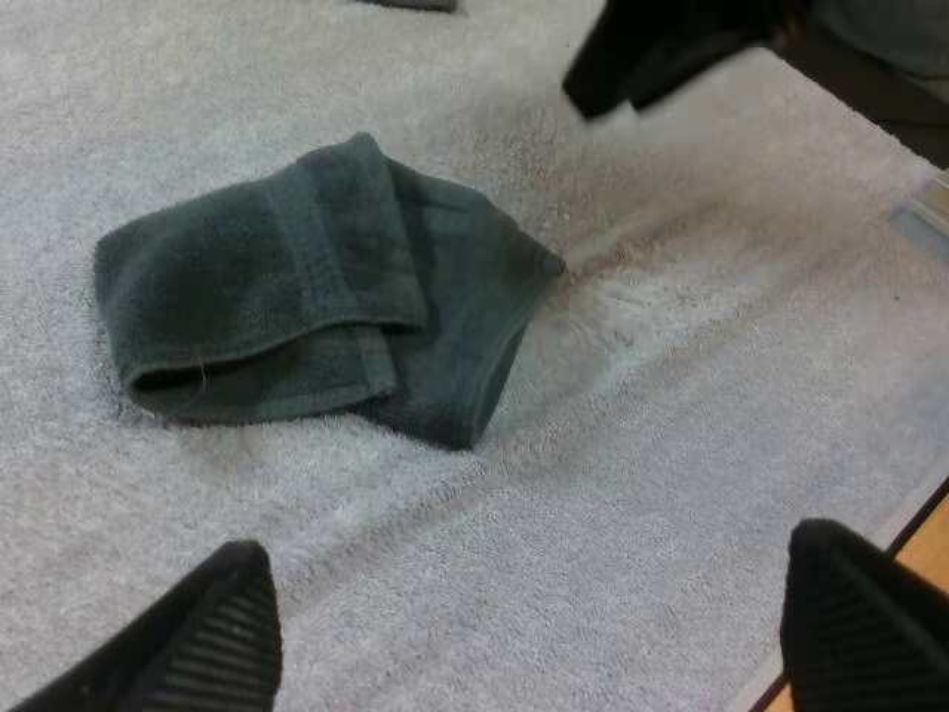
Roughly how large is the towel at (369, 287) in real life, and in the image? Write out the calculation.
Physical size ≈ 20.3 cm
Endpoints: (95, 259), (536, 304)
Apparent size = √((536 - 95)² + (304 - 259)²) = 443 px
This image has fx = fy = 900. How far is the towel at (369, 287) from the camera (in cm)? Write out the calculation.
Depth = focal length × physical size / apparent size = 900 × 20.3 / 443 = 41.2 cm
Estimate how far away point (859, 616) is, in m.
0.084
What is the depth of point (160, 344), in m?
0.364
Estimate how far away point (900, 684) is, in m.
0.078
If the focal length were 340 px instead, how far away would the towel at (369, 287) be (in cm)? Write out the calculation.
Depth = focal length × physical size / apparent size = 340 × 20.3 / 443 = 15.6 cm
